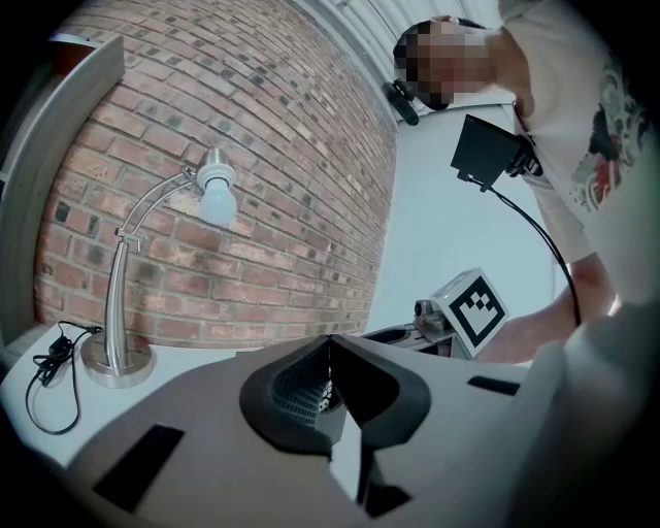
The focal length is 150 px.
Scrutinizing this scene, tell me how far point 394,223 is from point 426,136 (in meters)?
0.90

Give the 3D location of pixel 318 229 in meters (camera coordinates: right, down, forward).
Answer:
(-0.049, -0.130, 0.586)

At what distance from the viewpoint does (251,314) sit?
1.383ft

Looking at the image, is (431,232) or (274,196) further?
(431,232)

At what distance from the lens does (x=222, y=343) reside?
0.36m

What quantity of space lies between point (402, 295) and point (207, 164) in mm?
1031

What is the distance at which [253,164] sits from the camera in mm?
371

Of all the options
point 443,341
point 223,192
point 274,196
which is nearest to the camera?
point 443,341

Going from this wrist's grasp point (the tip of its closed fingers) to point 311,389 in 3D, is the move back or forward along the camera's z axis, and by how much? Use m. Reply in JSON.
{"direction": "back", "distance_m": 0.030}

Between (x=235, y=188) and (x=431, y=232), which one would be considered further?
(x=431, y=232)

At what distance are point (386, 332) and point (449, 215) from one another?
3.307 ft

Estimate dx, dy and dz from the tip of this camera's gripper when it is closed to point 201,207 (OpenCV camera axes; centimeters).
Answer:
(-17.4, -12.5, 5.1)

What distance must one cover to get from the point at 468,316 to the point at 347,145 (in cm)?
83.2

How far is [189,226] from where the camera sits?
0.925 ft

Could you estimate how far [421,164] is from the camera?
100.6 centimetres

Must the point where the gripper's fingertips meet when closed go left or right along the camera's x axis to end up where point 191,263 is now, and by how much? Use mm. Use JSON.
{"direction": "left", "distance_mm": 336}

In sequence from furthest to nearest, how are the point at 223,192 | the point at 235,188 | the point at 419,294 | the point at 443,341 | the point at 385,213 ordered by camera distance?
the point at 385,213 → the point at 419,294 → the point at 235,188 → the point at 223,192 → the point at 443,341

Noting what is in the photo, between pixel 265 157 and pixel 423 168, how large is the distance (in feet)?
3.81

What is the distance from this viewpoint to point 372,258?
948mm

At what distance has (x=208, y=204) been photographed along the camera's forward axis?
0.521ft

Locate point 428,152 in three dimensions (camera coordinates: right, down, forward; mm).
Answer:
(788, -901, 981)

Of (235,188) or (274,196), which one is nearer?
(235,188)

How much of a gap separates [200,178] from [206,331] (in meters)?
0.37

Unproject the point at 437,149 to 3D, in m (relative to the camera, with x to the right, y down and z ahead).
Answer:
(0.852, -0.914, 0.933)

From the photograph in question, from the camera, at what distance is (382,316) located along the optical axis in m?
0.96

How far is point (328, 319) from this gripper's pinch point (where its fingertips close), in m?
0.62

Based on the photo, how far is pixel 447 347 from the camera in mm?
124
